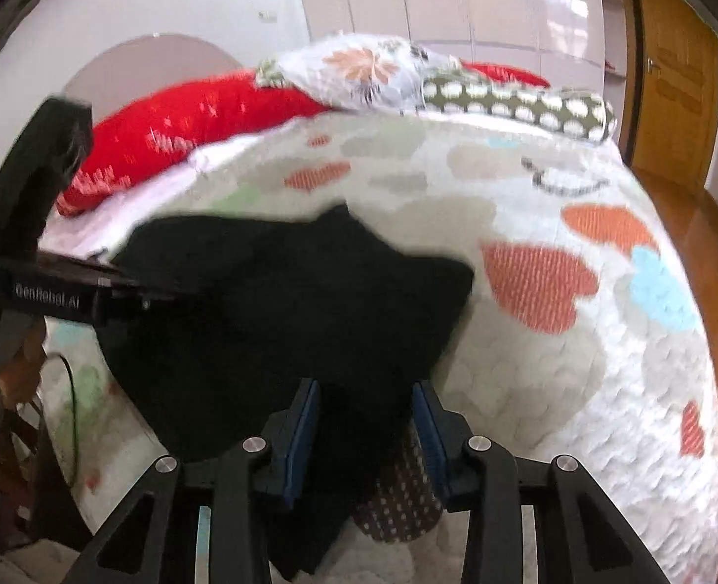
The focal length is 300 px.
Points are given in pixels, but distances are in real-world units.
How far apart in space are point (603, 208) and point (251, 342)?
1.146 ft

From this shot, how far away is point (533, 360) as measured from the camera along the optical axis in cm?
15.3

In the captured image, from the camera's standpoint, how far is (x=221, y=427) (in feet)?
0.47

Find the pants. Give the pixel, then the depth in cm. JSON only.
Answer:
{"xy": [287, 304], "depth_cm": 19.2}

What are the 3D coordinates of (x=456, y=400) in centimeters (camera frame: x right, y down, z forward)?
(5.2, 5.7, 14.9)

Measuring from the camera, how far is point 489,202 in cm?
26.7

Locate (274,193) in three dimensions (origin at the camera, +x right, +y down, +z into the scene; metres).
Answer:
(-0.109, -0.127, 0.369)

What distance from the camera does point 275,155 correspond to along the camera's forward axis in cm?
48.2

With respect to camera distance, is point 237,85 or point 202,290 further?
point 237,85

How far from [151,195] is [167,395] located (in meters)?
0.60

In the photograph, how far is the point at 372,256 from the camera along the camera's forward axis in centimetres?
21.9

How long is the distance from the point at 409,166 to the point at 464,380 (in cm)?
29.4

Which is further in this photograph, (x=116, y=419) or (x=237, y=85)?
(x=237, y=85)

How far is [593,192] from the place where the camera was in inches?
10.28

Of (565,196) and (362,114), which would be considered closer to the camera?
(565,196)

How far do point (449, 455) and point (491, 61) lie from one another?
2.18m

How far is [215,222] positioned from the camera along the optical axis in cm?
27.4

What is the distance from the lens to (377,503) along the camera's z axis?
0.11 meters
